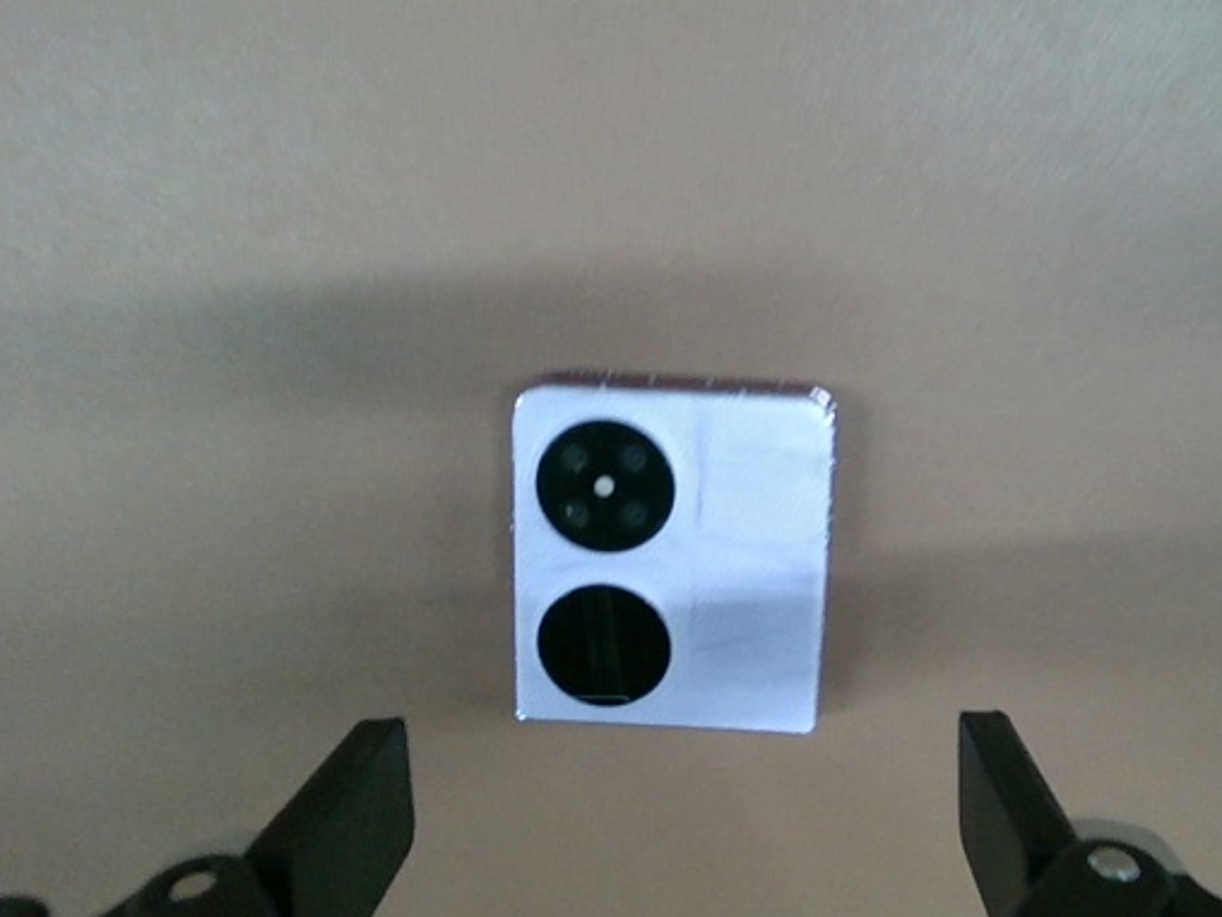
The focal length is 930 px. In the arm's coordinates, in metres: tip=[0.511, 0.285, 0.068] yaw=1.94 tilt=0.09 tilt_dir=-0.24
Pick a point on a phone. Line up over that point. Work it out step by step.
Phone: at (669, 494)
Spot straight below the gripper: (709, 604)
Gap right in the picture ≈ -0.009 m
Gap up in the picture ≈ 0.027 m
Picture right, in the arm's axes = (cos(yaw), sin(yaw)) = (cos(1.94), sin(1.94)) = (-0.361, 0.933)
Picture up, in the arm's axes = (-sin(yaw), cos(yaw)) = (-0.933, -0.361)
Move = gap right × picture right + gap up × picture up = -0.009 × (-0.361, 0.933) + 0.027 × (-0.933, -0.361) = (-0.022, -0.018) m
Goal = tip + move = (0.511, 0.285) + (-0.022, -0.018) = (0.489, 0.267) m
Distance to move = √((-0.022)² + (-0.018)²) = 0.028 m
Already lined up (within 0.02 m)? 0.028 ≥ 0.02, so no
